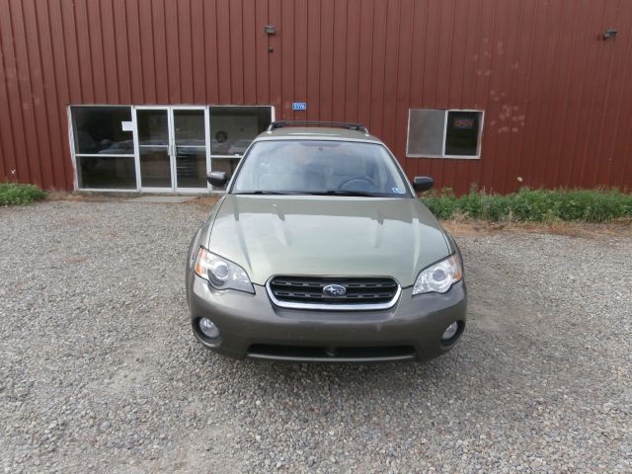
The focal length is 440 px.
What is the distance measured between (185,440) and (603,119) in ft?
36.9

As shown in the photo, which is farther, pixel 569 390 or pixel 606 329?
pixel 606 329

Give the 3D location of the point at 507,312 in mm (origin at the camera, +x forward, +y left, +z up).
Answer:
(4129, -1802, -712)

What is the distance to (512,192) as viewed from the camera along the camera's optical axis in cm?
1038

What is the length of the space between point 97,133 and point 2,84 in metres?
2.28

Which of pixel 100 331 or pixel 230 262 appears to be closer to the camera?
pixel 230 262

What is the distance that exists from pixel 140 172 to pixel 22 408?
8.87 metres

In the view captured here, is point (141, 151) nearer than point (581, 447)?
No

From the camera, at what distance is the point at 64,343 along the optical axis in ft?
11.0

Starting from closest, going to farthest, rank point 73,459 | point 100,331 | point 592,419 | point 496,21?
point 73,459, point 592,419, point 100,331, point 496,21

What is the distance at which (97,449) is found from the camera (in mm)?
2301

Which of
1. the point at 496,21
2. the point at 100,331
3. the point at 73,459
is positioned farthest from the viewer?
the point at 496,21

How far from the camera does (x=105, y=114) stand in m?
10.4

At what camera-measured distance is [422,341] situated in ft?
8.29

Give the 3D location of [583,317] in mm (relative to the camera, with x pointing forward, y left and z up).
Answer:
(4074, -2485, -749)

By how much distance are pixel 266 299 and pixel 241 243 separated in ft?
1.49

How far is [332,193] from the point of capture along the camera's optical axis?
3.67m

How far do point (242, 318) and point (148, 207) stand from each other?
23.7ft

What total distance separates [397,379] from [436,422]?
0.44m

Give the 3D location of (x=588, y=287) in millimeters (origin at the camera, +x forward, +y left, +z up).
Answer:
(4840, -3007, -562)

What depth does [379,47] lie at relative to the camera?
9703 mm

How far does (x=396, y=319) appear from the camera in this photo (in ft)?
8.04

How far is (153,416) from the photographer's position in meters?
2.57
